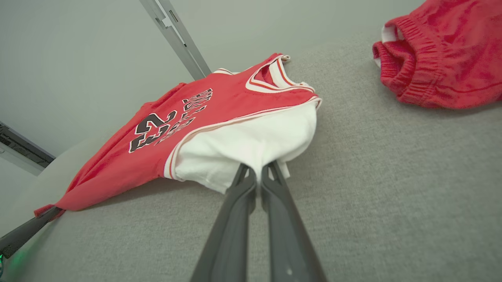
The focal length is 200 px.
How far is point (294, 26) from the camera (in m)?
0.609
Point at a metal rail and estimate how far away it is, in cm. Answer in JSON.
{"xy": [172, 35], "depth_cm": 63.4}
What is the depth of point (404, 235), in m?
0.117
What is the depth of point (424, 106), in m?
0.161
